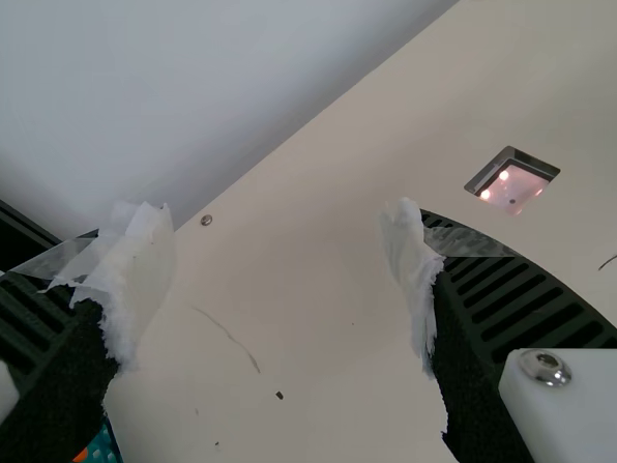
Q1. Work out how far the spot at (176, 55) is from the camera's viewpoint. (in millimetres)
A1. 389

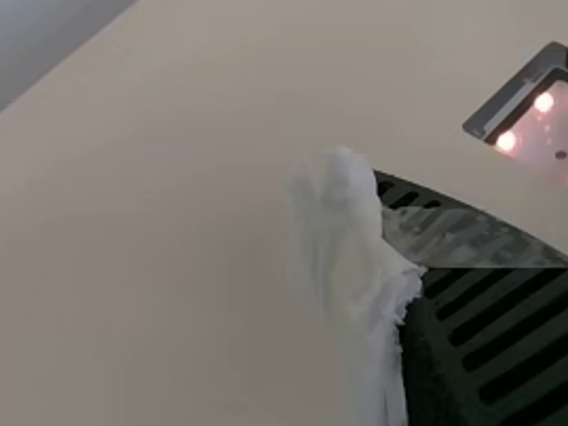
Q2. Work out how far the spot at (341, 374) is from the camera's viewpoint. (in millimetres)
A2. 320

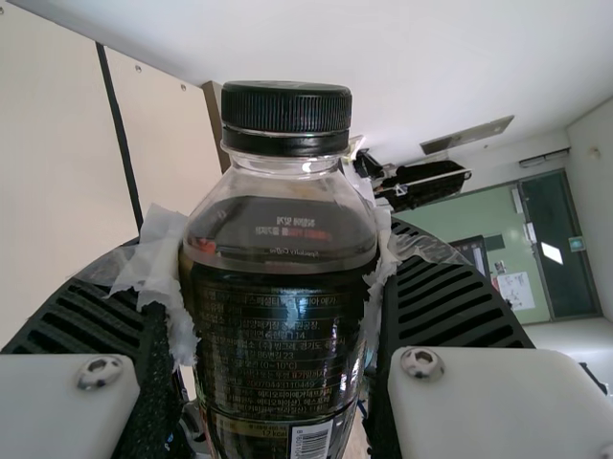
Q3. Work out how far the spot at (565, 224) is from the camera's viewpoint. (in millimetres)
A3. 4047

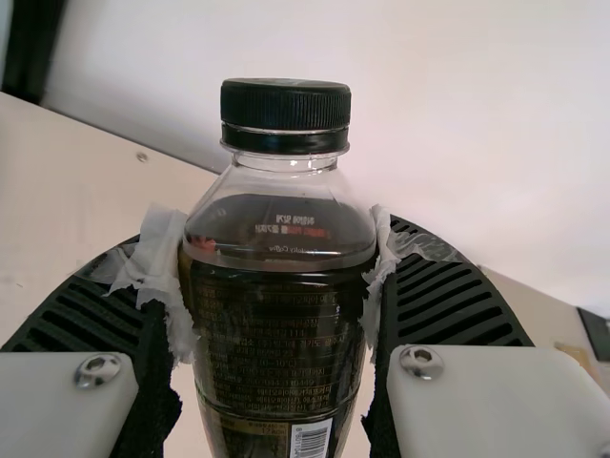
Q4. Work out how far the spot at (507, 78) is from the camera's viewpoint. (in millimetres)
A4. 514

